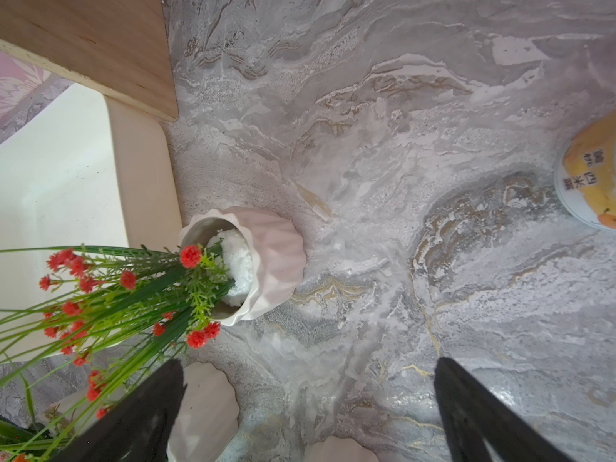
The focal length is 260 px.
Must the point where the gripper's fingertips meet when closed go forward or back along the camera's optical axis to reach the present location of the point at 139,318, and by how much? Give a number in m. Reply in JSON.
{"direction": "forward", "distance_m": 0.054}

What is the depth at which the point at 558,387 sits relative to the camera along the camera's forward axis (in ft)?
0.612

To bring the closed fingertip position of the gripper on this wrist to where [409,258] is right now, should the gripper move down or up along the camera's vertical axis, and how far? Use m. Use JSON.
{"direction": "up", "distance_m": 0.027}

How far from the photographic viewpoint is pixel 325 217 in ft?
0.818

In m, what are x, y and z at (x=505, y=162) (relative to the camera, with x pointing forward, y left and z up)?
(0.196, -0.149, 0.048)

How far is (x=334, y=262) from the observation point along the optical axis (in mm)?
246

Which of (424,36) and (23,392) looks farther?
(23,392)

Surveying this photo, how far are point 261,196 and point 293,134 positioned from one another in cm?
6.7

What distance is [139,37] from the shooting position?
11.10 inches

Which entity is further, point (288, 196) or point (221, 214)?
point (288, 196)

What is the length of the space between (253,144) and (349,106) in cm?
10.6

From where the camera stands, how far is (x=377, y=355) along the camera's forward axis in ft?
0.762

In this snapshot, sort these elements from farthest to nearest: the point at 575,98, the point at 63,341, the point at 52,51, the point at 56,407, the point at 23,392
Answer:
the point at 23,392 > the point at 56,407 > the point at 52,51 > the point at 575,98 > the point at 63,341

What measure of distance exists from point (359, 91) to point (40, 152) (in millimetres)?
437

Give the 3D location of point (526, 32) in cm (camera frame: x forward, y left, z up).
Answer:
(18.9, -16.1, 13.6)

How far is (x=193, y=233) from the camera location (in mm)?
215

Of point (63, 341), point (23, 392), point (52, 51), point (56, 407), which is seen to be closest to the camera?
point (63, 341)

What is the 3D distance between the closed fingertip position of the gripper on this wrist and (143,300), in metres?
0.106

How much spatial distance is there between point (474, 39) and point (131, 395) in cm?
28.8

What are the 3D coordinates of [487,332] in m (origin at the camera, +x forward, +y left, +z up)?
(0.202, -0.138, -0.073)

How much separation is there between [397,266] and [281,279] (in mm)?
100

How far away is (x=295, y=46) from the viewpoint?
0.257 m

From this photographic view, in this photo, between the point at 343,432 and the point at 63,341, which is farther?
the point at 343,432

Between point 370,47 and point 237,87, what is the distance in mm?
145

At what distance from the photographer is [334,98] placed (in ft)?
0.799

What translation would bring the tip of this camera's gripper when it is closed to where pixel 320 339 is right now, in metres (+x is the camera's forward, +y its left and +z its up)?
(0.156, -0.013, -0.048)

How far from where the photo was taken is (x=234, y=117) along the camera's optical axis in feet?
0.939
